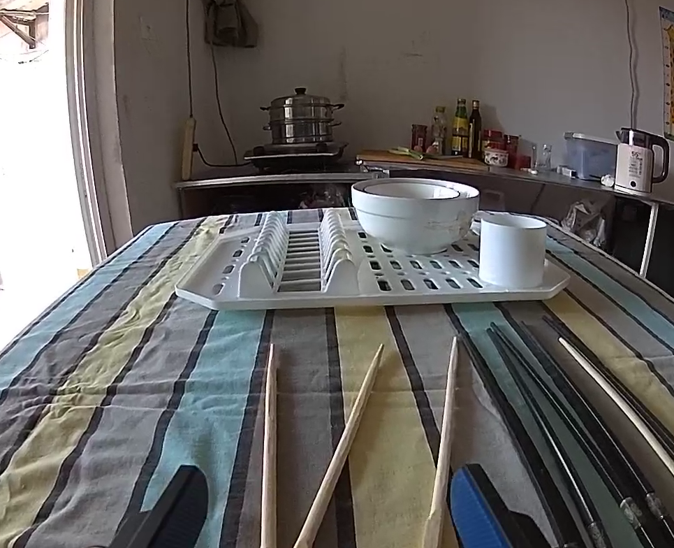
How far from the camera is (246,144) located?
186.6cm

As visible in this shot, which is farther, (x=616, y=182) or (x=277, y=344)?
(x=616, y=182)

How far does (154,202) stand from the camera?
4.453ft

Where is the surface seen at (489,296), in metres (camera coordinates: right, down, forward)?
(0.134, 0.016, 0.362)

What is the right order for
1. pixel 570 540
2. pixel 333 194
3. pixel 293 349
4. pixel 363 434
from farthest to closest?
pixel 333 194
pixel 293 349
pixel 363 434
pixel 570 540

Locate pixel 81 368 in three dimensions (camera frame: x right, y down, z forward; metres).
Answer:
(-0.199, 0.066, 0.286)

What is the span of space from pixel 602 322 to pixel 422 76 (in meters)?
1.598

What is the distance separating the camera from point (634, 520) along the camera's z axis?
0.144 metres

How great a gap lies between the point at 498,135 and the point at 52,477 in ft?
5.988

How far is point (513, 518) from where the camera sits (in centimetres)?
7.8

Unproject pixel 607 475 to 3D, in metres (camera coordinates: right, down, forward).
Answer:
(0.146, 0.098, 0.176)

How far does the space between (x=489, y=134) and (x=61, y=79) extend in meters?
1.578

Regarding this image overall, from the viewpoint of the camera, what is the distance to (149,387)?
0.260 m

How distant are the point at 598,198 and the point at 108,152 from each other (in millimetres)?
1762

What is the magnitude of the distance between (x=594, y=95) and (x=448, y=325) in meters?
1.803

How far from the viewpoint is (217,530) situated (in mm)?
157

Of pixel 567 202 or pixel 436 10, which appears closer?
pixel 436 10

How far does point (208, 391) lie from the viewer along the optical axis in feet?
0.848

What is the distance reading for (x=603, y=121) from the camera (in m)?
1.561

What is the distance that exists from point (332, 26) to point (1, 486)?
192.6 cm

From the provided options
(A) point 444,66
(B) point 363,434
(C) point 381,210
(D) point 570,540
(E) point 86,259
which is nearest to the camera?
(D) point 570,540

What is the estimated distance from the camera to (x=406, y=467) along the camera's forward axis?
0.196 m

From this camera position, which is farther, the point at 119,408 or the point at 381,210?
the point at 381,210
